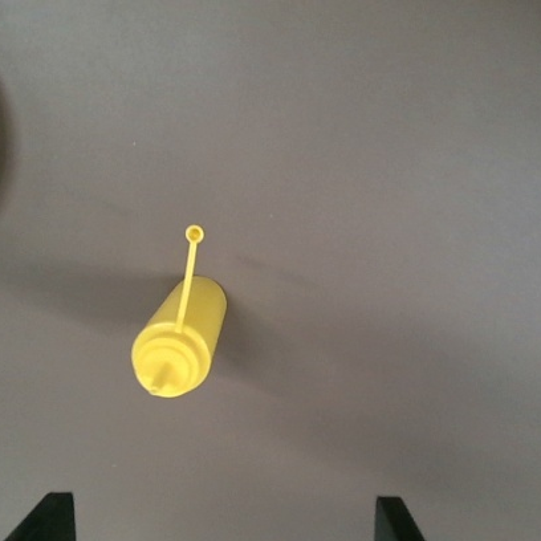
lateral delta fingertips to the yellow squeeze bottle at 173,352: Close to 4.0 cm left.
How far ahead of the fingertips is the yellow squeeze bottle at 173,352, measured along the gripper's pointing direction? I'd say 13.4 cm.
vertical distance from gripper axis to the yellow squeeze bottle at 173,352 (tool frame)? Just 2.6 cm up.
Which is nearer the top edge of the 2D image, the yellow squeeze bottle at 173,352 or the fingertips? The yellow squeeze bottle at 173,352 is closer to the top edge than the fingertips.
